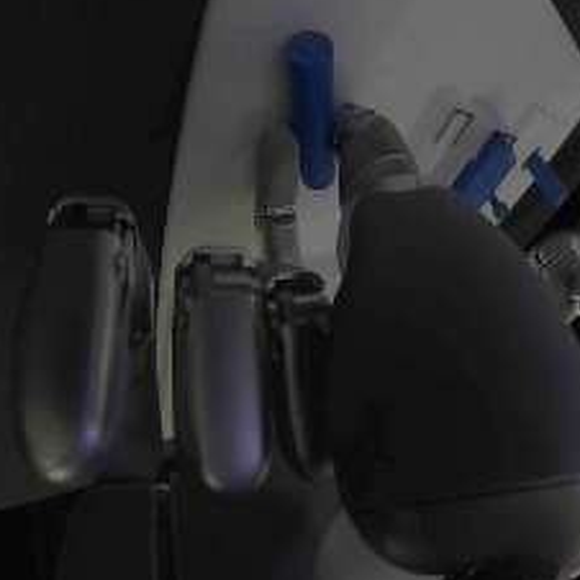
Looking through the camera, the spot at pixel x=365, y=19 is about 10.1 cm away.
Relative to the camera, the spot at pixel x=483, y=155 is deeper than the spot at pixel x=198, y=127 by 6.0 cm.
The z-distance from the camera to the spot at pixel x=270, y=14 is 8.8 cm.
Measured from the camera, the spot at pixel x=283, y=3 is 8.7 cm away.
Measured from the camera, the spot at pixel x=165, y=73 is 9.2 cm away.
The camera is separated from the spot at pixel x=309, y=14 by 9.2 cm.
